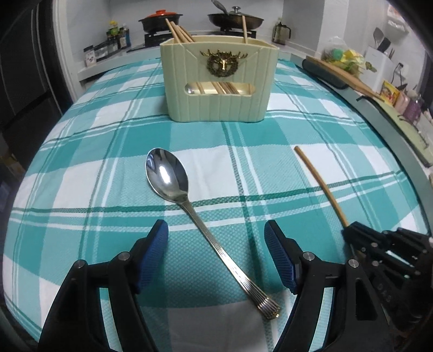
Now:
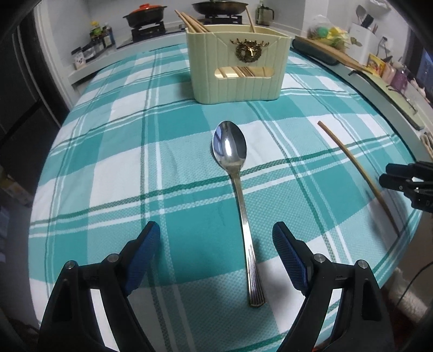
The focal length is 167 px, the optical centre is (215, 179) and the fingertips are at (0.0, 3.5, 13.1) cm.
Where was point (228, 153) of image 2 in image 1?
[165, 183]
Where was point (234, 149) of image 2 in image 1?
[174, 180]
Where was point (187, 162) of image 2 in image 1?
[133, 184]
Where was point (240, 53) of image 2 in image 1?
[212, 66]
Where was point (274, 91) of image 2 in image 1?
[255, 112]
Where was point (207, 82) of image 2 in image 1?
[176, 98]
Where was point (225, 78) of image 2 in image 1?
[198, 94]
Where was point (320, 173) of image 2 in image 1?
[284, 219]
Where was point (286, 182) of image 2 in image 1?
[230, 225]
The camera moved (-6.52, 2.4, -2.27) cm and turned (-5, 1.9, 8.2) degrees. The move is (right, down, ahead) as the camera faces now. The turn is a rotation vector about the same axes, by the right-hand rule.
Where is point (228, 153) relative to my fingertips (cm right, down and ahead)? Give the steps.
In image 1: (165, 183)
Lens distortion: small
With the camera's turn undone = (165, 183) rotated by (5, -1.9, -8.2) degrees = (159, 176)
Shift in x = 159 - 228 = -69 px
Pixels from centre = 159 - 215 = -56 px
Depth = (focal length × move right - pixels from centre × move ahead) / shift = (167 × (-6.52) - (-56) × (-2.27)) / (-69) = (-1088.84 - 127.12) / (-69) = -1215.96 / (-69) = 17.6 cm
Right of the camera = (x - centre x) × depth / focal length = (228 - 215) × 17.6 / 167 = 1.4 cm
Down from the camera = (y - centre y) × depth / focal length = (153 - 179) × 17.6 / 167 = -2.7 cm
Offset = (right, down, depth) - fingertips = (1.4, -2.7, 17.6) - (0.0, 3.5, 13.1) = (1.4, -6.2, 4.5) cm
If I closed now, would that point be between the fingertips? no
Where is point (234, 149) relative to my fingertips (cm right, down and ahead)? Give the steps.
In image 1: (174, 180)
Lens distortion: small
With the camera's turn undone = (174, 180) rotated by (5, -1.9, -8.2) degrees = (168, 172)
Shift in x = 168 - 234 = -66 px
Pixels from centre = 168 - 215 = -47 px
Depth = (focal length × move right - pixels from centre × move ahead) / shift = (167 × (-6.52) - (-47) × (-2.27)) / (-66) = (-1088.84 - 106.69) / (-66) = -1195.53 / (-66) = 18.1 cm
Right of the camera = (x - centre x) × depth / focal length = (234 - 215) × 18.1 / 167 = 2.1 cm
Down from the camera = (y - centre y) × depth / focal length = (149 - 179) × 18.1 / 167 = -3.3 cm
Offset = (right, down, depth) - fingertips = (2.1, -3.3, 18.1) - (0.0, 3.5, 13.1) = (2.1, -6.8, 5.0) cm
If I closed now, would that point be between the fingertips? no
